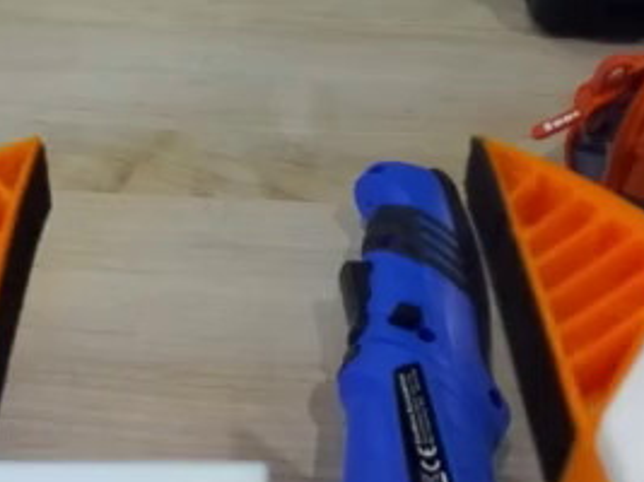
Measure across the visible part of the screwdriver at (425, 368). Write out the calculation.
True span ≈ 5.0 cm
Edge pixels: (338, 368), (490, 368)
Span in the image = 490 − 338 = 152 px
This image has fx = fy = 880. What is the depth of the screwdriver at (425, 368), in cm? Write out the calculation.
Depth = focal length × true span / span in the image = 880 × 5.0 / 152 = 28.9 cm
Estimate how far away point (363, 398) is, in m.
0.281
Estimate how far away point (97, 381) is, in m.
0.328
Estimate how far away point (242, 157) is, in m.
0.421
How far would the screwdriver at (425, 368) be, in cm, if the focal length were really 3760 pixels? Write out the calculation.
Depth = focal length × true span / span in the image = 3760 × 5.0 / 152 = 123.7 cm
